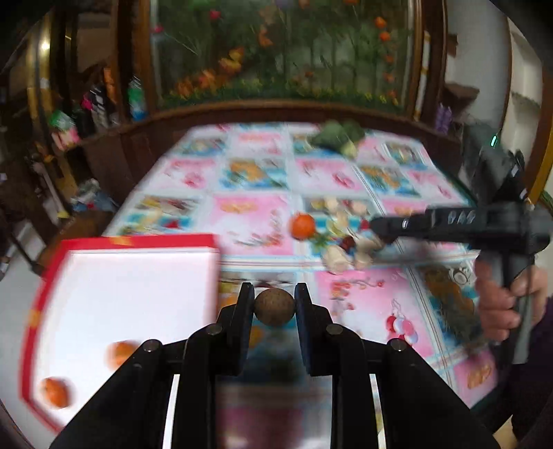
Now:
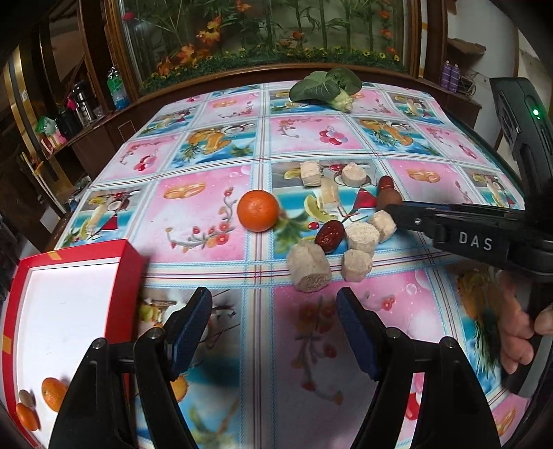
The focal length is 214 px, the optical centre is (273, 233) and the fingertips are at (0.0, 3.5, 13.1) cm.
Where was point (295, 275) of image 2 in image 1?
[329, 262]
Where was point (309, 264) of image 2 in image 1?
[339, 256]
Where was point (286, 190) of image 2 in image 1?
[314, 215]
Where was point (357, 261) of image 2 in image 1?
[364, 258]
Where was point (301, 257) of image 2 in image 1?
[334, 252]
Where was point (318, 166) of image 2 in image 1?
[336, 200]
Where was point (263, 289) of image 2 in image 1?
[307, 272]
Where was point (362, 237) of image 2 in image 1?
[365, 245]
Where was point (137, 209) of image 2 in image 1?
[197, 215]
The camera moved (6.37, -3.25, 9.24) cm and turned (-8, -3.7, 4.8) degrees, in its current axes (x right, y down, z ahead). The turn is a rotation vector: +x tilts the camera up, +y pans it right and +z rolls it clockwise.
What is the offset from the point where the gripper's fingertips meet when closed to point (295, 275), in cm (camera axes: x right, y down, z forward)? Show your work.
In image 1: (329, 262)
Lens distortion: small
Without the rotation = (329, 262) rotated by (8, 3.7, -4.8) degrees = (345, 227)
Disparity in x = 345 − 295 = 50 px
Pixels from centre = 345 − 273 = 72 px
Depth = (focal length × move right − pixels from centre × move ahead) / disparity = (214 × 6.37 − 72 × 9.24) / 50 = (1363.18 − 665.28) / 50 = 697.9 / 50 = 14.0 cm
Right of the camera = (x − centre x) × depth / focal length = (295 − 273) × 14.0 / 214 = 1.4 cm
Down from the camera = (y − centre y) × depth / focal length = (275 − 233) × 14.0 / 214 = 2.7 cm
Offset = (right, down, depth) − fingertips = (1.4, 2.7, 14.0) − (0.0, 3.5, 13.1) = (1.4, -0.8, 0.9) cm
Between the fingers? maybe
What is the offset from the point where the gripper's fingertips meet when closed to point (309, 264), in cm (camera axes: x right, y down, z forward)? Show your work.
In image 1: (339, 256)
Lens distortion: small
Without the rotation = (339, 256) rotated by (8, 3.7, -4.8) degrees = (355, 220)
Disparity in x = 355 − 309 = 46 px
Pixels from centre = 355 − 273 = 82 px
Depth = (focal length × move right − pixels from centre × move ahead) / disparity = (214 × 6.37 − 82 × 9.24) / 46 = (1363.18 − 757.68) / 46 = 605.5 / 46 = 13.2 cm
Right of the camera = (x − centre x) × depth / focal length = (309 − 273) × 13.2 / 214 = 2.2 cm
Down from the camera = (y − centre y) × depth / focal length = (264 − 233) × 13.2 / 214 = 1.9 cm
Offset = (right, down, depth) − fingertips = (2.2, 1.9, 13.2) − (0.0, 3.5, 13.1) = (2.2, -1.6, 0.1) cm
Between the fingers? maybe
